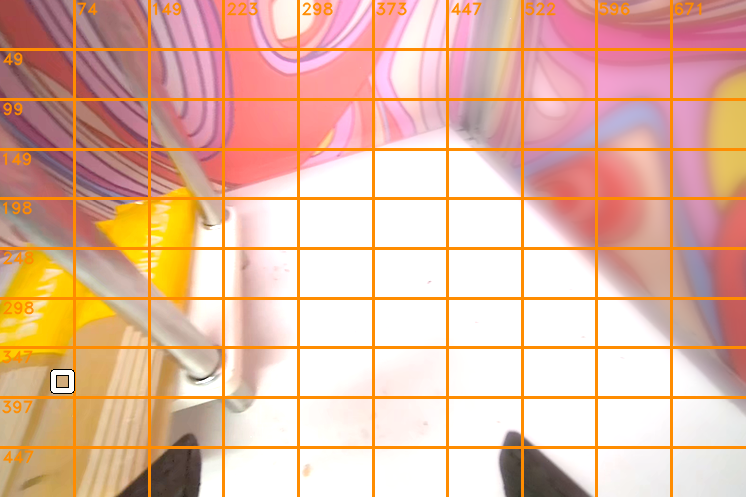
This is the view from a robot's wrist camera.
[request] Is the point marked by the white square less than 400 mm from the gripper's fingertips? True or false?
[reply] true
